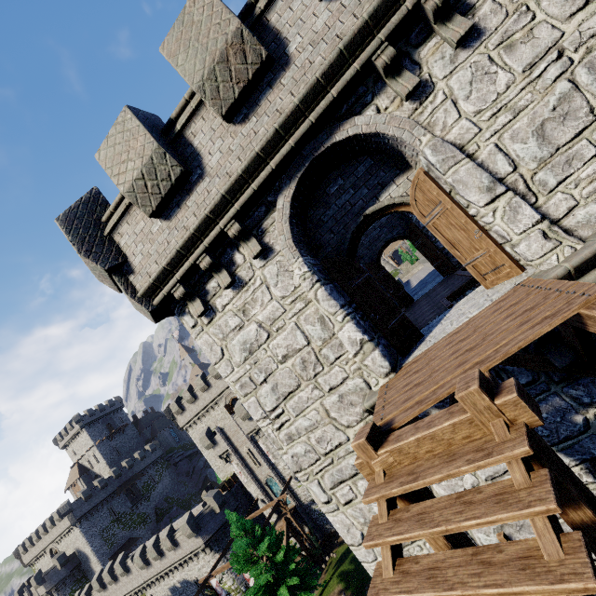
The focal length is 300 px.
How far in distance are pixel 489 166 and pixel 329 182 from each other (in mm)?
3173

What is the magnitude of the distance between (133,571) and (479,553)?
5232cm

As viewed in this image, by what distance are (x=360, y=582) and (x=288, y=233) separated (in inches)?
1186

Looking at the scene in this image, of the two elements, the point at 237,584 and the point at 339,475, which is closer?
the point at 339,475

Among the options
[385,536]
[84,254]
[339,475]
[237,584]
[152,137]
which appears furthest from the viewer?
[237,584]

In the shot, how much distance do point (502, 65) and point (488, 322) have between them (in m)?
4.06

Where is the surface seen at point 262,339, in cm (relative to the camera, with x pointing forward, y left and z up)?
(663, 80, -92)

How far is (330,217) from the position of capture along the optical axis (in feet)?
22.8

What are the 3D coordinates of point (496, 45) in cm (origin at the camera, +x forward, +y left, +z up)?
(470, -314, 399)

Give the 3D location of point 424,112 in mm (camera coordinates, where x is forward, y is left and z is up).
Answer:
(5129, -2172, 3198)

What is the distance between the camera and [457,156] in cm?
485

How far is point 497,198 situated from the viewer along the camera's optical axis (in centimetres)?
472

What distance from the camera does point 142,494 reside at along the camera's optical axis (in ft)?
201

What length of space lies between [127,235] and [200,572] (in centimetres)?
4321

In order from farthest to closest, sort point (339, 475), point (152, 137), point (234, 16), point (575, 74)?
1. point (339, 475)
2. point (152, 137)
3. point (234, 16)
4. point (575, 74)

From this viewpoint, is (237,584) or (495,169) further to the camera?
(237,584)

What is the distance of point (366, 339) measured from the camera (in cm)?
566

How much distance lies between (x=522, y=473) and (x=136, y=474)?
78216mm

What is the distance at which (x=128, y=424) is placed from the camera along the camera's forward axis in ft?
238

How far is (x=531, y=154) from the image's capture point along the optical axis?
468cm

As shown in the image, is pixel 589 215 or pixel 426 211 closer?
pixel 589 215

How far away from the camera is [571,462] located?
4.90 m

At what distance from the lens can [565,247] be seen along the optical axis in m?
4.46
